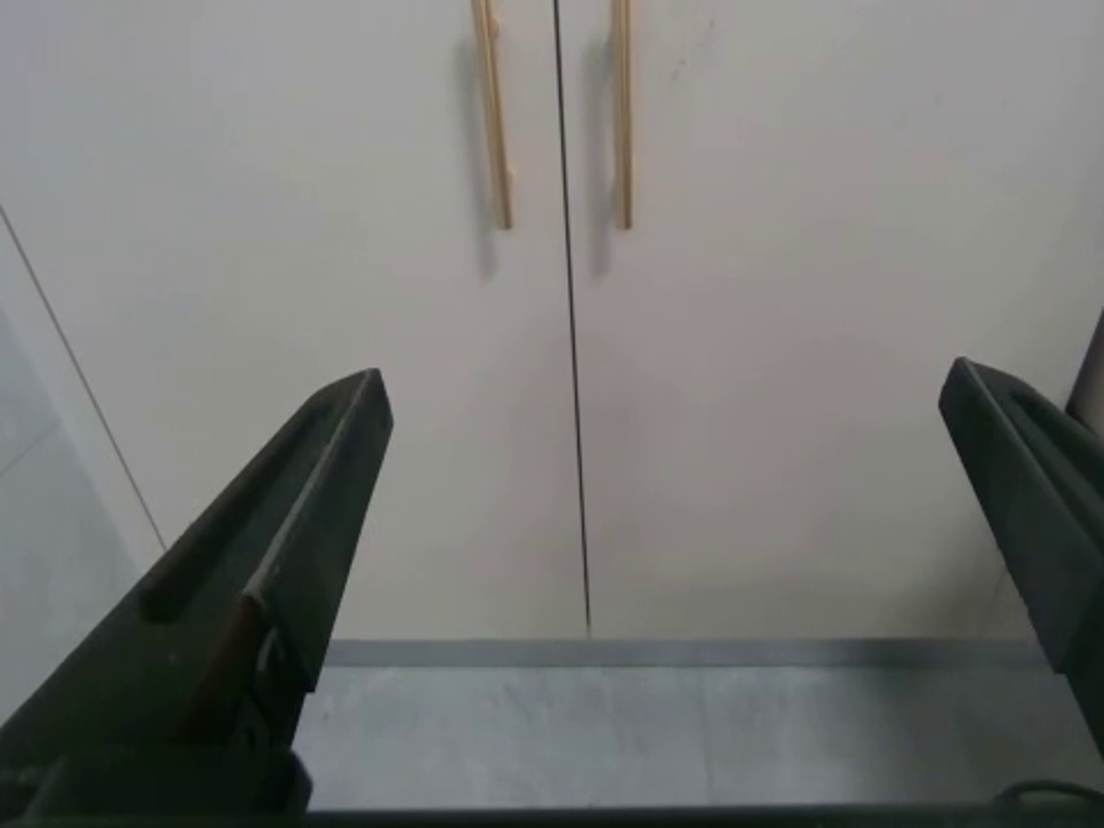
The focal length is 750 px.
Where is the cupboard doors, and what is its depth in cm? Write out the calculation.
Pixel: (801, 277)
Edge pixels: (576, 318), (1095, 318)
Span in pixels = 1095 - 576 = 519 px
Physical span ~ 39.7 cm
Depth = focal length * physical span / span in pixels = 750 * 39.7 / 519 = 57.4 cm
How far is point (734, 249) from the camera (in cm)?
53.6
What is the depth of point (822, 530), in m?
0.688
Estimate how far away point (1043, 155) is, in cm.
50.1
